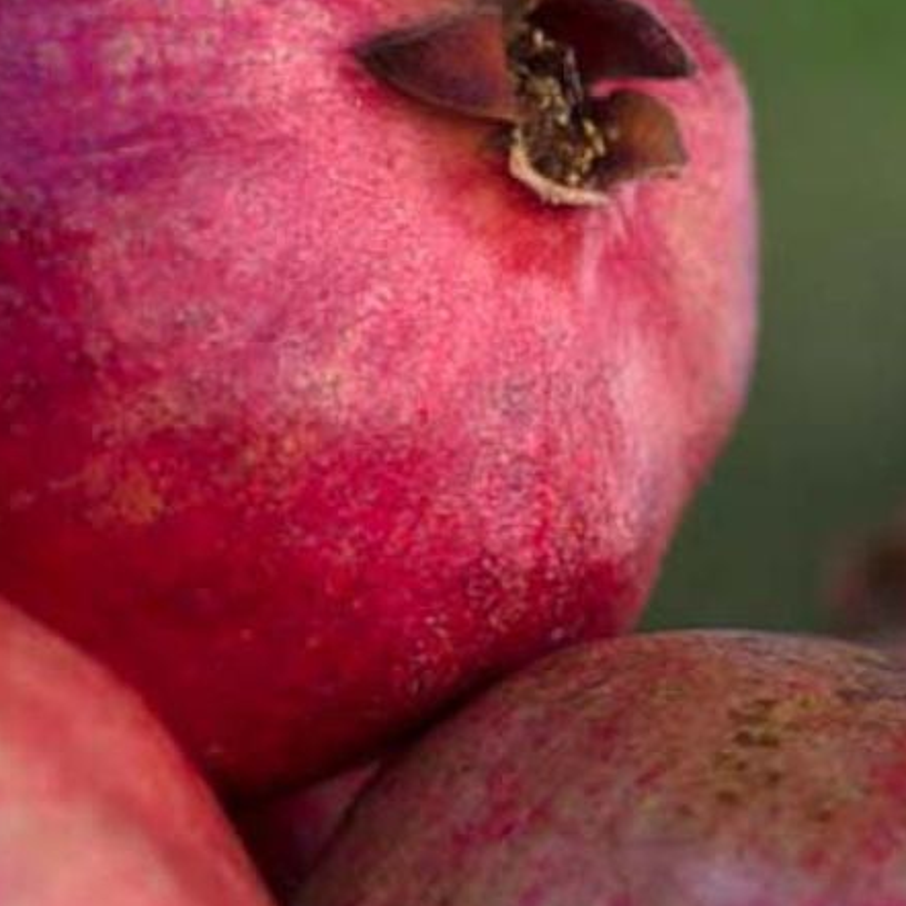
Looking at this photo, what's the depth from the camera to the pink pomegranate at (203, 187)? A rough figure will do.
around 16in
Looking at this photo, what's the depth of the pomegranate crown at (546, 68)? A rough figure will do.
around 16in
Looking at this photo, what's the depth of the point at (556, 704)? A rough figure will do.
around 16in
